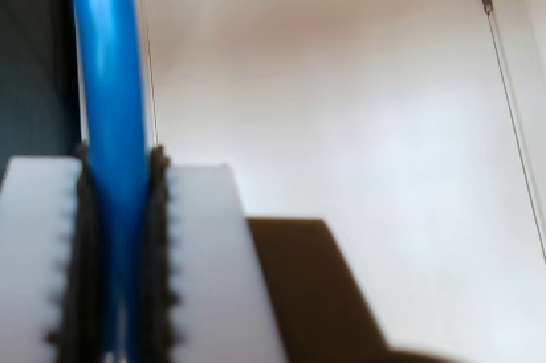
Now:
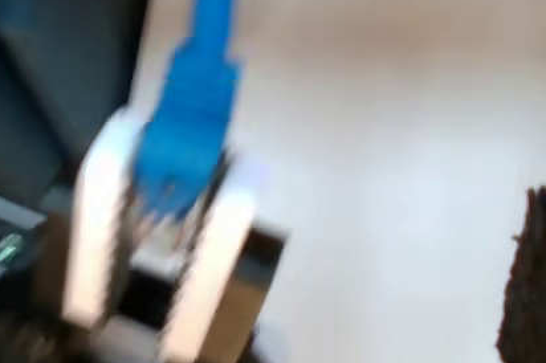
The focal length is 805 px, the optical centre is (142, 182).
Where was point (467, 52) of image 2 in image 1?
[394, 17]
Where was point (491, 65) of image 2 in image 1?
[420, 24]
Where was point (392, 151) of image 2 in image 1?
[349, 131]
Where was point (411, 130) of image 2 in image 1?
[361, 106]
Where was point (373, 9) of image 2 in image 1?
out of view
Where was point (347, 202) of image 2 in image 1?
[320, 191]
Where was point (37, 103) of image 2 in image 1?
out of view
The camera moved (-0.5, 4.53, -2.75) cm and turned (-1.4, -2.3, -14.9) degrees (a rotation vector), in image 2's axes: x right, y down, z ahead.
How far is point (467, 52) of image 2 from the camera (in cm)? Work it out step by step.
Same point in image 1: (394, 17)
Lens distortion: small
Corrected for the turn = (394, 17) rotated by (1.4, 2.3, 14.9) degrees = (468, 70)
Parallax in y = 70 - 52 = 18 px
Pixels from centre = 70 - 182 = -112 px
Depth = (focal length · move down - pixels from centre · move ahead) / parallax = (805 · 4.53 - (-112) · (-2.75)) / 18 = (3646.65 - 308) / 18 = 3338.65 / 18 = 185.5 cm
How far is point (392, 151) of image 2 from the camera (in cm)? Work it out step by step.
Same point in image 1: (349, 131)
Lens distortion: small
Corrected for the turn = (349, 131) rotated by (1.4, 2.3, 14.9) degrees = (393, 171)
Parallax in y = 171 - 151 = 20 px
Pixels from centre = 171 - 182 = -11 px
Depth = (focal length · move down - pixels from centre · move ahead) / parallax = (805 · 4.53 - (-11) · (-2.75)) / 20 = (3646.65 - 30.25) / 20 = 3616.4 / 20 = 180.8 cm
